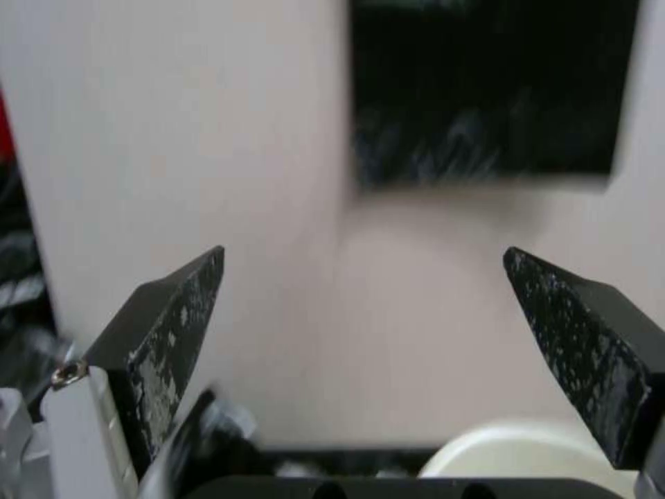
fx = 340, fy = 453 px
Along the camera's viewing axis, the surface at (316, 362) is 523 millimetres out.
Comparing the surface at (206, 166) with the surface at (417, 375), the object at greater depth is the surface at (417, 375).
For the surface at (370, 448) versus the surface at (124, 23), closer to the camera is the surface at (124, 23).
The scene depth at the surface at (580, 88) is 364 millimetres.
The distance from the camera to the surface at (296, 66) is 409 millimetres.
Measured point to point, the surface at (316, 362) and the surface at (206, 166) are 266 millimetres apart.
